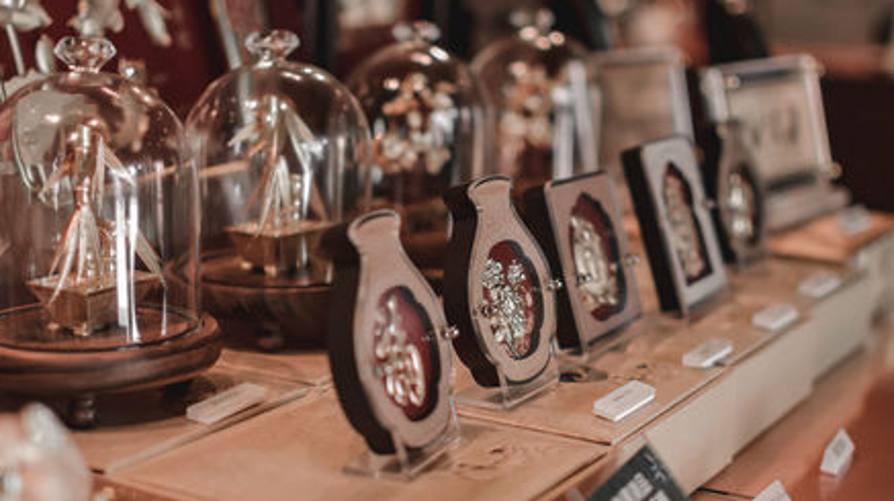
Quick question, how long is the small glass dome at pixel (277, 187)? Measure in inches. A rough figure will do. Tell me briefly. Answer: Best guess, 9 inches.
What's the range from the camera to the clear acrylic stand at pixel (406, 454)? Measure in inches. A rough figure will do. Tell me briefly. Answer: It's 40 inches away.
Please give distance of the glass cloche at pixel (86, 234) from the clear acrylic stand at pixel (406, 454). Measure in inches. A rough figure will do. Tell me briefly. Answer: Roughly 10 inches in a straight line.
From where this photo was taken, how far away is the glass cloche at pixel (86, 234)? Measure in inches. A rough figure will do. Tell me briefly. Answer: It's roughly 44 inches from the lens.
